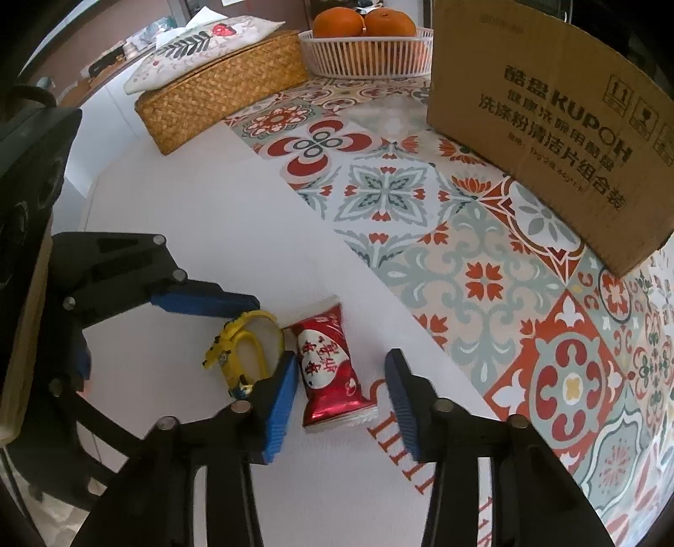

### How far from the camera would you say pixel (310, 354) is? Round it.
Somewhere near 0.11 m.

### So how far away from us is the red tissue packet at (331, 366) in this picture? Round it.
0.11 m or so.

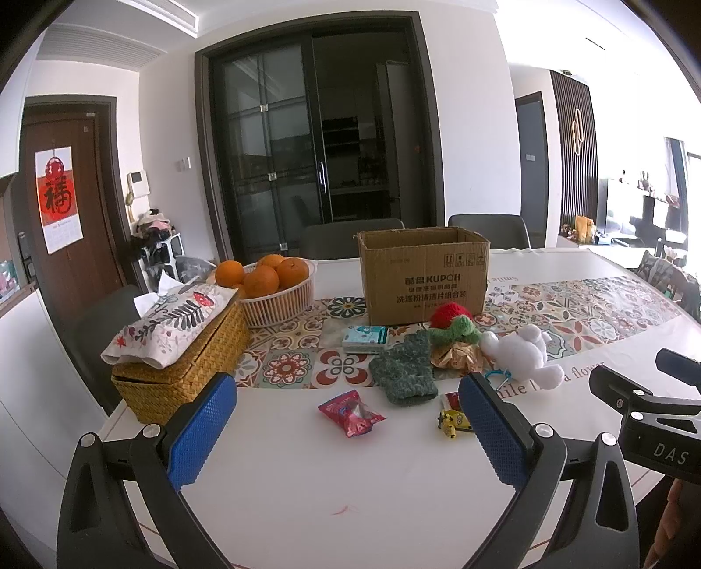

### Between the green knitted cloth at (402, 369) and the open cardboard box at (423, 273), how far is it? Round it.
Best guess: 0.18 m.

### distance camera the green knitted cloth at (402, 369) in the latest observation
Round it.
About 0.36 m from the camera.

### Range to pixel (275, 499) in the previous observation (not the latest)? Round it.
It's 0.10 m away.

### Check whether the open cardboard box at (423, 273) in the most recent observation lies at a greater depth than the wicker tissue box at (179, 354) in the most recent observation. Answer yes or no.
Yes.

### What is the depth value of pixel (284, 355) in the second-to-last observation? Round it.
The camera is 0.11 m from pixel (284, 355) in the second-to-last observation.

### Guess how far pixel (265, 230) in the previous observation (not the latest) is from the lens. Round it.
Pixel (265, 230) in the previous observation (not the latest) sits about 0.17 m away.

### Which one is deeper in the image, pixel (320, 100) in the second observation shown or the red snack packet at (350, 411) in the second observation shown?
It's pixel (320, 100) in the second observation shown.

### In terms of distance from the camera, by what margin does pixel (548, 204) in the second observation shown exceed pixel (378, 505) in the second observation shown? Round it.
Something like 2.17 m.

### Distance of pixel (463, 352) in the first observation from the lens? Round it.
About 0.12 m from the camera.

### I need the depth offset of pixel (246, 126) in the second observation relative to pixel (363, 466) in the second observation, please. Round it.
It's 1.21 m farther away.

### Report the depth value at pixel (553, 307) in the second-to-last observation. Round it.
It's roughly 0.12 m from the lens.

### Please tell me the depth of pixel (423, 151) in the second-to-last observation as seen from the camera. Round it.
Its depth is about 0.19 m.

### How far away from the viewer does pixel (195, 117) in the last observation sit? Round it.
Close to 1.33 m.

